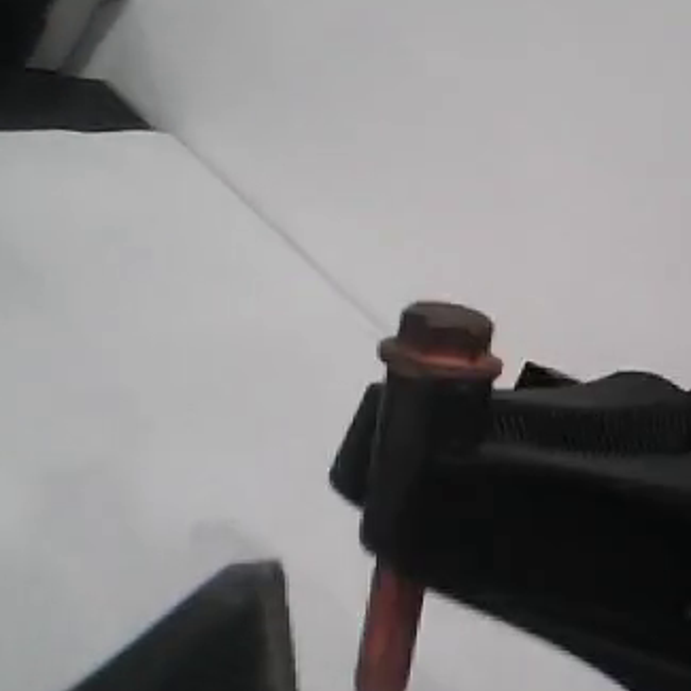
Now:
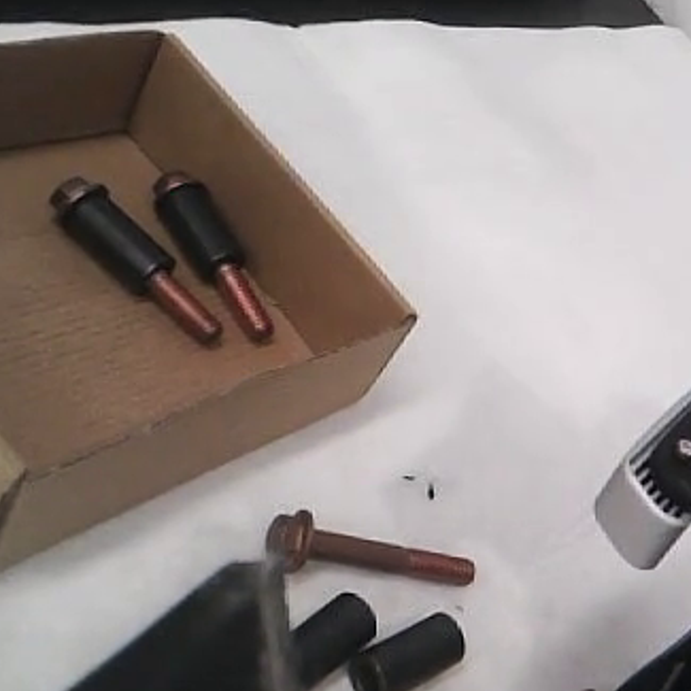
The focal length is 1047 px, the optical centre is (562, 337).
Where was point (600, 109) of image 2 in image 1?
[62, 220]
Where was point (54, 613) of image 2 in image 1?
out of view
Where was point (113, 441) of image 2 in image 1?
out of view
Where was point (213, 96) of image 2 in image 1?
out of view
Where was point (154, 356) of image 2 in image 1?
out of view
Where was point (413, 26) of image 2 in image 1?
out of view
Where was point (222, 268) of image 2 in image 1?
out of view
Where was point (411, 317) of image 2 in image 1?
out of view
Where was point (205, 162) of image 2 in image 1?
out of view
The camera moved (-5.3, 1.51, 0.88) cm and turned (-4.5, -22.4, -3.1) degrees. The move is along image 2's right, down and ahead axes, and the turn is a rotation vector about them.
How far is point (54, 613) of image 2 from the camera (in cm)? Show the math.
Same point in image 1: out of view, so can't triangulate
Depth by eye ≈ 29.0 cm
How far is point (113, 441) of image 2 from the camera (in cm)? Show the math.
Same point in image 1: out of view, so can't triangulate
Depth by eye ≈ 27.3 cm
